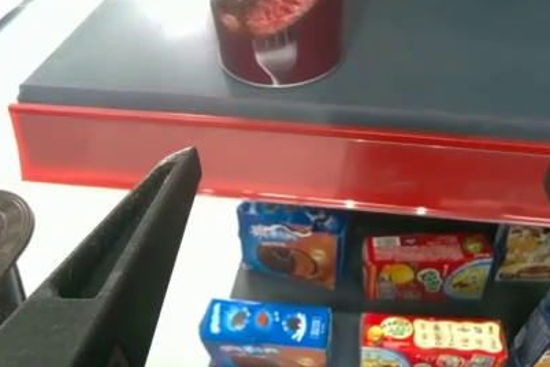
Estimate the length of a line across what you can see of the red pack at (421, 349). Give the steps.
Real span ≈ 15.4 cm
Edges: (362, 346), (506, 355)
Apparent span = √((506 - 362)² + (355 - 346)²) = 144 px
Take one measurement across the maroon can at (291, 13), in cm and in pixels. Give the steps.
Real span ≈ 6.1 cm
Edges: (214, 13), (341, 13)
Apparent span = 341 - 214 = 127 px
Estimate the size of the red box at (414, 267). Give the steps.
Real span ≈ 15.7 cm
Edges: (364, 267), (490, 267)
Apparent span = 490 - 364 = 126 px
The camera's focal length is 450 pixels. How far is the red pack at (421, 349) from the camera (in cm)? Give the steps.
Distance from the camera = focal length × real span / apparent span = 450 × 15.4 / 144 = 48.1 cm
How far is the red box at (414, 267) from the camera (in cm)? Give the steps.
Distance from the camera = focal length × real span / apparent span = 450 × 15.7 / 126 = 56.1 cm
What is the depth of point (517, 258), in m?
0.59
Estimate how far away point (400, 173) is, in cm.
21.9
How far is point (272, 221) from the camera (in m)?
0.57
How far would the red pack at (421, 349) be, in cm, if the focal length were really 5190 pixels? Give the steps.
Distance from the camera = focal length × real span / apparent span = 5190 × 15.4 / 144 = 555.0 cm
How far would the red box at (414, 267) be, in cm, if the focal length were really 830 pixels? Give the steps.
Distance from the camera = focal length × real span / apparent span = 830 × 15.7 / 126 = 103.4 cm
